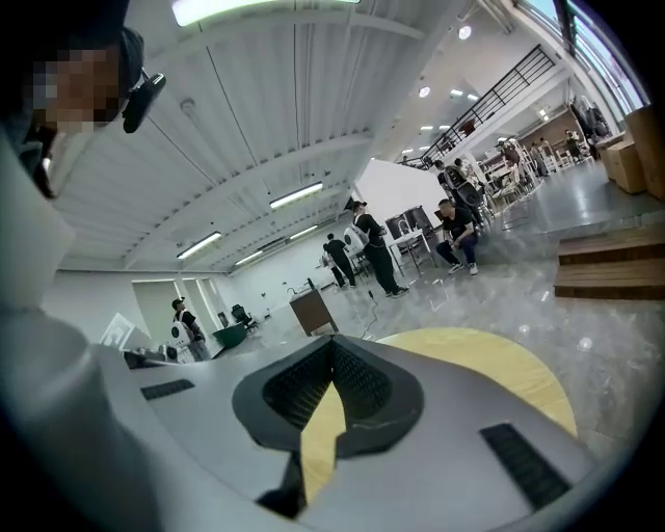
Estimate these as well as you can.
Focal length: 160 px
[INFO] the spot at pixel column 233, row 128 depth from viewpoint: 125.3 centimetres
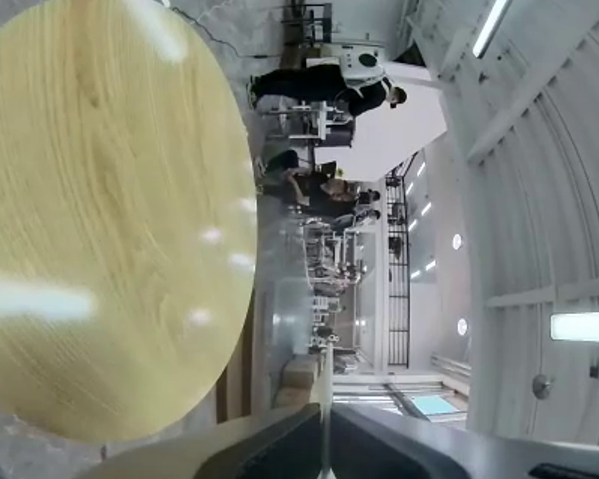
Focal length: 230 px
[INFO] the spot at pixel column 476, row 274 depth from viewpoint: 209.0 centimetres
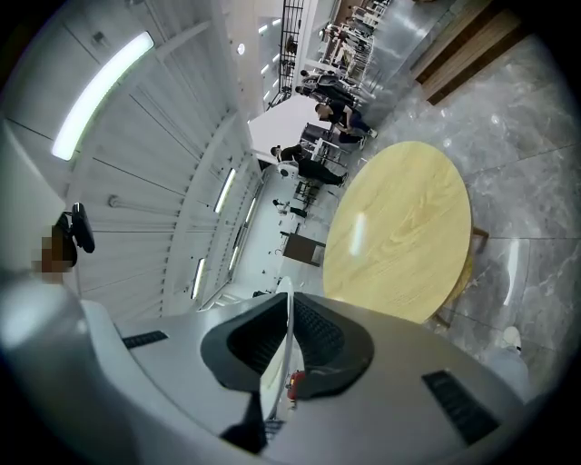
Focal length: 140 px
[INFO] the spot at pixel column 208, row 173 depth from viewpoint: 263.1 centimetres
